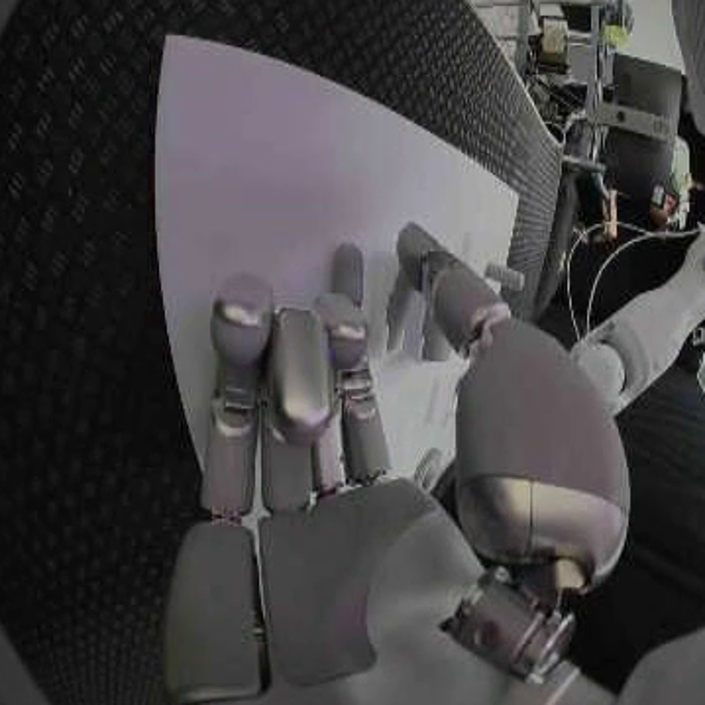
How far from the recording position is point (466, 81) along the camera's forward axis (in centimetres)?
15.2

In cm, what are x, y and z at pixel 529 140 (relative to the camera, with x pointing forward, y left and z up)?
(27.5, -25.0, 24.7)

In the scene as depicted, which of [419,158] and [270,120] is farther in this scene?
[419,158]

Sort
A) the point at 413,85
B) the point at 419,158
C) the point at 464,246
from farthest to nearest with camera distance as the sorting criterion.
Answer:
the point at 464,246
the point at 419,158
the point at 413,85

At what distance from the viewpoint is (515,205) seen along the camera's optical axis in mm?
295

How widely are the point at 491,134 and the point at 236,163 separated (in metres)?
0.243

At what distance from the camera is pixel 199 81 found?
0.066m

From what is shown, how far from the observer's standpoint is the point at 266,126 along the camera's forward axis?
88mm

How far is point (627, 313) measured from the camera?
0.264 meters

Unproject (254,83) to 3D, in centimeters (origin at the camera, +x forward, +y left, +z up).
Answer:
(7.8, 4.1, 8.1)

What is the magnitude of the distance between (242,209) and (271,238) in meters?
0.017

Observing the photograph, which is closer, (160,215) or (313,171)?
(160,215)

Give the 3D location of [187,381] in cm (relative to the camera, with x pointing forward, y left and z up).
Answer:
(10.4, 7.2, -1.1)

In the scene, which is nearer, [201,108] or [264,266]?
[201,108]

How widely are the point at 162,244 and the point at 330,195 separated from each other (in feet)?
0.253

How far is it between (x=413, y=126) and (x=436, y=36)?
6.1 centimetres

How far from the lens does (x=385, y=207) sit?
5.70 inches

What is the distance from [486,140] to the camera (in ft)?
0.642

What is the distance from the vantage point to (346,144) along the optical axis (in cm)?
11.4

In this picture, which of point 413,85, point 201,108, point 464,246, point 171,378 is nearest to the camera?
point 201,108

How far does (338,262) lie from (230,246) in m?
0.055

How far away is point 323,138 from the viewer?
10.5 centimetres

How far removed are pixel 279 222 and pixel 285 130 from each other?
0.032 meters
